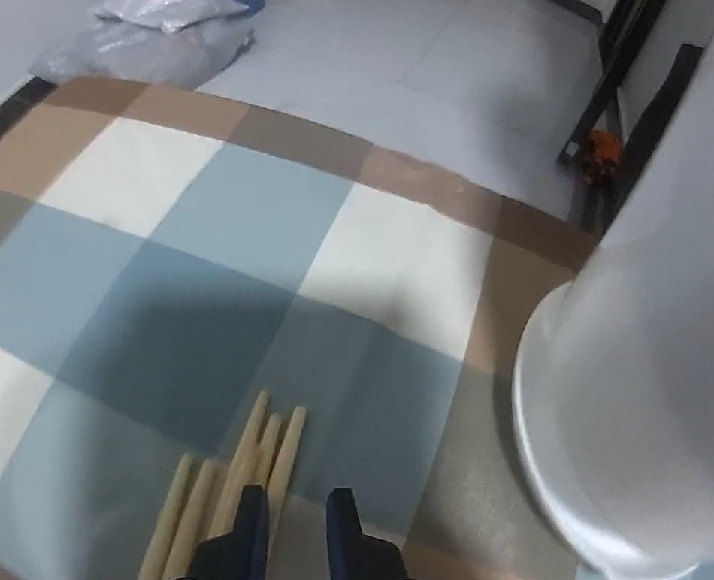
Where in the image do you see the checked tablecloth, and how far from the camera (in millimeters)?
(139, 281), 141 millimeters

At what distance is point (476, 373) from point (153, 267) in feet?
0.37

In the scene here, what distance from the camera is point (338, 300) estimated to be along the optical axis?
0.15 m

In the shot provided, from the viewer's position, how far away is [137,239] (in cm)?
15.0

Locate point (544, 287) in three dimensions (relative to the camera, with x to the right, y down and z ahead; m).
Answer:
(0.069, -0.003, 0.162)

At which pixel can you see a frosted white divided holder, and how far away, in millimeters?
[665,386], 75 millimeters

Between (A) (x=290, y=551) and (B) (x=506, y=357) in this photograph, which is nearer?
(A) (x=290, y=551)

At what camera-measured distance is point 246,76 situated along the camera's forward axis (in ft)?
2.82

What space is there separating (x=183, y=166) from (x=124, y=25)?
0.88 metres

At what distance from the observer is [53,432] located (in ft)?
0.36

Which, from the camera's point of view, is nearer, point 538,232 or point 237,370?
point 237,370

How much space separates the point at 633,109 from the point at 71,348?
1154mm

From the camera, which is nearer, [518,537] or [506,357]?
[518,537]

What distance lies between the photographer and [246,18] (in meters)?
0.88

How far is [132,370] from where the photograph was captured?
125 mm

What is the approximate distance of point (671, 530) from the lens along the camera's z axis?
8.0cm

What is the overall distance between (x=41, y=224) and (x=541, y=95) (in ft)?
3.71

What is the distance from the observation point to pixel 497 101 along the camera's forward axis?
0.94 meters

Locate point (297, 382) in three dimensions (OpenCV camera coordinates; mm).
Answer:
(-17, 27, 132)
